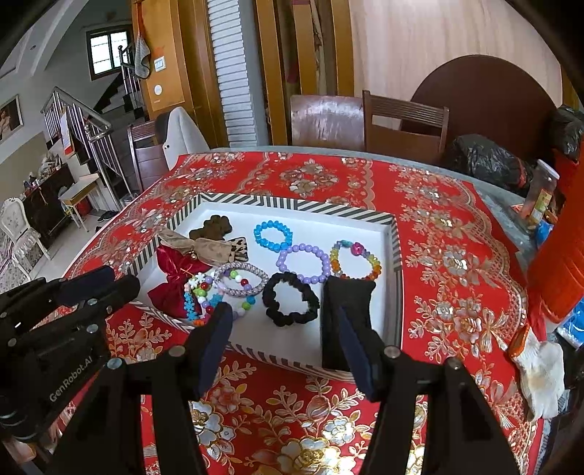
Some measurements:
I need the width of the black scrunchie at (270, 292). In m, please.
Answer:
0.058 m.
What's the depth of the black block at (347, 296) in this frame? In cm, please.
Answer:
21.1 cm.
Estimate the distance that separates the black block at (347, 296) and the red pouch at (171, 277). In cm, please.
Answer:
20.6 cm.
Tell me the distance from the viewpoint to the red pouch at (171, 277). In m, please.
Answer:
0.252 m.
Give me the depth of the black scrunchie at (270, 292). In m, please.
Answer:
0.245 m.
